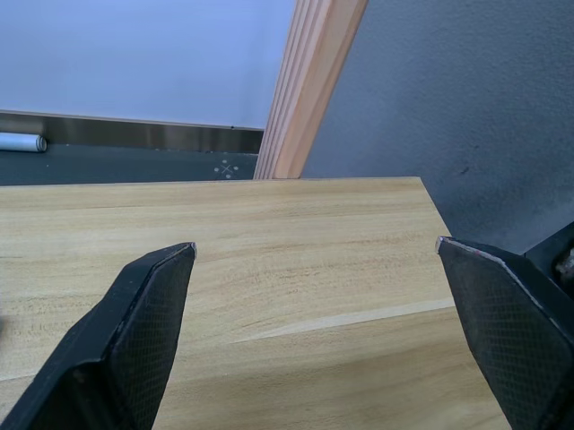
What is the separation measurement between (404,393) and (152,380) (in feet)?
0.500

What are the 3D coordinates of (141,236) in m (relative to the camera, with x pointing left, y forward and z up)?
(0.085, 0.202, -0.013)

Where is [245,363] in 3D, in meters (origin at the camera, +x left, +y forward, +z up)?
(0.021, 0.173, -0.074)

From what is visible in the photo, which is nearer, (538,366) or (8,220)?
(538,366)

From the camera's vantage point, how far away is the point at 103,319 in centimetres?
6.4

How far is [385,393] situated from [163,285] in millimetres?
148

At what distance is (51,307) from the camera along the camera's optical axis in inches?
6.56

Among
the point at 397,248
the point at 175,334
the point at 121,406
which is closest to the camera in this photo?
the point at 121,406

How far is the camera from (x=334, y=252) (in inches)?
9.09

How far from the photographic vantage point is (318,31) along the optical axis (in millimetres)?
190

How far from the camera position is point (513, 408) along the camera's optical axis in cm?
7.1

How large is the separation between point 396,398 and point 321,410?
4.2cm

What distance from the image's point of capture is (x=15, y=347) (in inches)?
6.04

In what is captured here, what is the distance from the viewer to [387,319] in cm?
20.6

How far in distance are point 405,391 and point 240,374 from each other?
8.7 cm

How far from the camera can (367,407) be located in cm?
17.3

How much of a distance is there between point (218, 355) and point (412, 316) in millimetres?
117

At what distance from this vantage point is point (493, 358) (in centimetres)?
7.8

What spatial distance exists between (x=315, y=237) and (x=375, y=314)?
2.44 inches

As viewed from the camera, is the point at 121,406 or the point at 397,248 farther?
the point at 397,248

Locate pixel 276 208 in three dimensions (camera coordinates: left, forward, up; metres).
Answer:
(0.007, 0.246, 0.004)

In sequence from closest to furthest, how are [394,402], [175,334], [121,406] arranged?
1. [121,406]
2. [175,334]
3. [394,402]

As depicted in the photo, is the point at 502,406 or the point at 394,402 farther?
the point at 394,402
